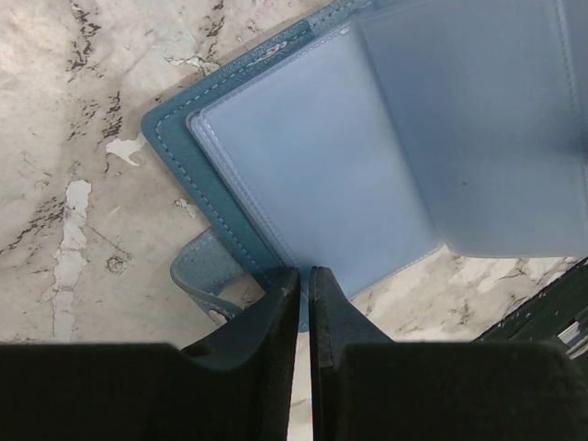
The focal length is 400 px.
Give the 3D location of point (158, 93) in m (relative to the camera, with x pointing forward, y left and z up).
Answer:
(0.118, 0.039, 0.037)

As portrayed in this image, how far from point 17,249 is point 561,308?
27.0 centimetres

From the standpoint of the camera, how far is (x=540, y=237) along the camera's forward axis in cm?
13.1

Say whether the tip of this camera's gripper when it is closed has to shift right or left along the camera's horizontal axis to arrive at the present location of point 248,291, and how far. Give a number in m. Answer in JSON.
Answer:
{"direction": "left", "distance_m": 0.022}

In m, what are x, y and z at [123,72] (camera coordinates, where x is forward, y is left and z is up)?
(0.114, 0.047, 0.041)

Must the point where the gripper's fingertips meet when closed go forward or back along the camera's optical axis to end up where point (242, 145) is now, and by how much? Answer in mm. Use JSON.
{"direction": "back", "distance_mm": 28}

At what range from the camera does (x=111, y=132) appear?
11.9cm

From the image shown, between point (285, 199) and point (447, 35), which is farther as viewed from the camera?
point (285, 199)

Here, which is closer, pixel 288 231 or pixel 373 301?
pixel 288 231

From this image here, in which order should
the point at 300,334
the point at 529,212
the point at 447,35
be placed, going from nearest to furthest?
the point at 447,35, the point at 529,212, the point at 300,334

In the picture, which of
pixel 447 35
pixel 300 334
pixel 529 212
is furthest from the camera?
pixel 300 334

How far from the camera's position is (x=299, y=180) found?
0.431 feet

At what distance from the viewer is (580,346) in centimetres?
24.9

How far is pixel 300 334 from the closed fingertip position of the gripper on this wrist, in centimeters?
3.5

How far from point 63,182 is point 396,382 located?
0.388ft

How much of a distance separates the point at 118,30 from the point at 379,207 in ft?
0.32

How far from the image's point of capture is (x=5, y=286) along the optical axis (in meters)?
0.13

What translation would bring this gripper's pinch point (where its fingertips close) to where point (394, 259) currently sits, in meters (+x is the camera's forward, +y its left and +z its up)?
(0.009, -0.036, 0.005)

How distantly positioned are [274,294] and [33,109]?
8.1 cm

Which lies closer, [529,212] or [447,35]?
[447,35]

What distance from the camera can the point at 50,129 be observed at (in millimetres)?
114

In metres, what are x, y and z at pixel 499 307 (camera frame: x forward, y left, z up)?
(0.207, -0.112, -0.047)

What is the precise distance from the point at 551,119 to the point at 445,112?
30 mm

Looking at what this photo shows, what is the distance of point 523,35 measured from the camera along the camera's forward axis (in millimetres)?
91

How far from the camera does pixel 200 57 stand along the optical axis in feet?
0.39

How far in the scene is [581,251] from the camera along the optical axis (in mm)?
127

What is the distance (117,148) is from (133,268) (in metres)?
0.04
